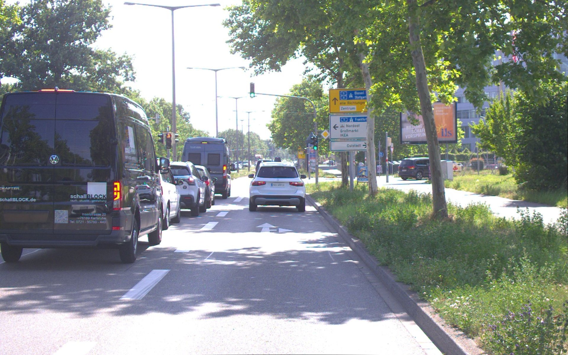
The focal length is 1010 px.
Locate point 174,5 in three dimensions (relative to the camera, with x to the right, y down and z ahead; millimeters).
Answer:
(-5939, -9194, 55745)

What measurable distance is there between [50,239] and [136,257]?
5.02 feet

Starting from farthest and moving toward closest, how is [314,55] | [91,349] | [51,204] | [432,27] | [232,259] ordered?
1. [314,55]
2. [432,27]
3. [232,259]
4. [51,204]
5. [91,349]

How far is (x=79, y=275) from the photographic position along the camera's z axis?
13.7m

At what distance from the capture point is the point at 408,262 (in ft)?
41.7

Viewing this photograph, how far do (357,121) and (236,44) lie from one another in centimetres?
728

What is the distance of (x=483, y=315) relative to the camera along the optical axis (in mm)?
8270

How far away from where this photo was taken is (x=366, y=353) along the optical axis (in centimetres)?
838

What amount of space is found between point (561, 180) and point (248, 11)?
62.2ft

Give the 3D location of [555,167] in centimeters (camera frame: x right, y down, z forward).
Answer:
(1014, -23, 3767)

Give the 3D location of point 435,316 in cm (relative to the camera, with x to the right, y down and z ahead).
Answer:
(143, 133, 948)

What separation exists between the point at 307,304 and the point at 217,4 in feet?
152

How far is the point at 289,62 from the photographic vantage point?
177ft

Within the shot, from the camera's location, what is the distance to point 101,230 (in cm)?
1421

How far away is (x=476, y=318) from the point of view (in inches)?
328

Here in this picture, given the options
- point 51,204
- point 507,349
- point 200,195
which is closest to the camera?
point 507,349

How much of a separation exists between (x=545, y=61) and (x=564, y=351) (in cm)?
1683

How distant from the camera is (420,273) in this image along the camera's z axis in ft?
38.9

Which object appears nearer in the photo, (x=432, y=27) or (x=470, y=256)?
(x=470, y=256)

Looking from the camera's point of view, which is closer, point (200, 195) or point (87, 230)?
point (87, 230)

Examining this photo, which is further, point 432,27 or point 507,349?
point 432,27

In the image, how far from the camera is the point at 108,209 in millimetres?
14245

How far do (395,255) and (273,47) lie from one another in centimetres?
3548
